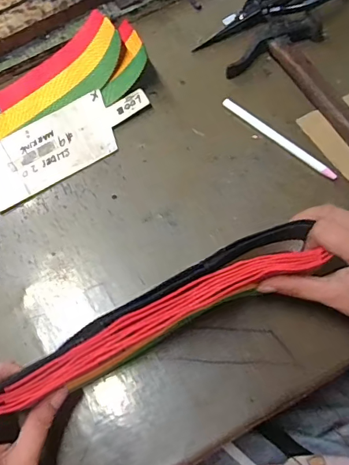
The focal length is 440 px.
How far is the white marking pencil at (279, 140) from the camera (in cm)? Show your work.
Opposite edges: (223, 100), (336, 179)
True size parallel to the image plane ≈ 14.6 cm
Size in the image = √((336 − 223)² + (179 − 100)²) = 138 px
Depth = focal length × true size / size in the image = 440 × 14.6 / 138 = 46.6 cm
